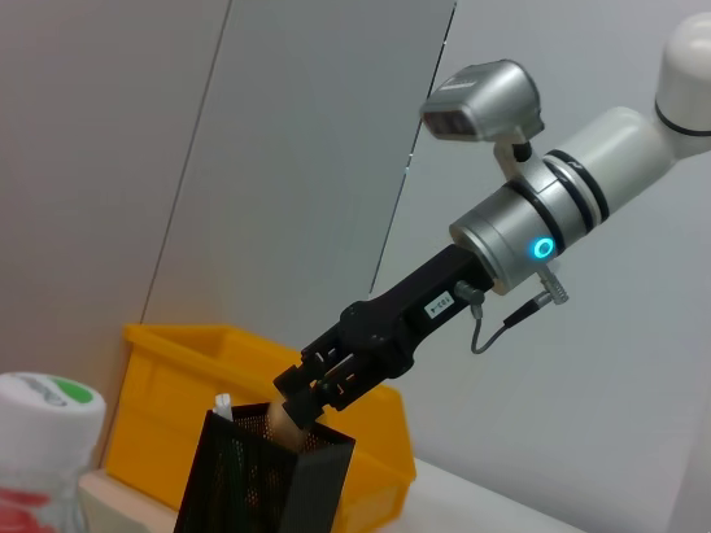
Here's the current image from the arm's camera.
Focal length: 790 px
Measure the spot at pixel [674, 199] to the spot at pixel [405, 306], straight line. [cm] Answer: 47.1 centimetres
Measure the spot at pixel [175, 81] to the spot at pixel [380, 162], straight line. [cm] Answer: 36.8 centimetres
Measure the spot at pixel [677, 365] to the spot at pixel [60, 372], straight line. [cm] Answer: 62.6 centimetres
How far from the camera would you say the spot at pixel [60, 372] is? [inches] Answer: 22.7 inches
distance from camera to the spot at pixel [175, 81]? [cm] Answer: 59.4 centimetres
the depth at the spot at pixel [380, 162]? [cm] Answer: 92.3 centimetres
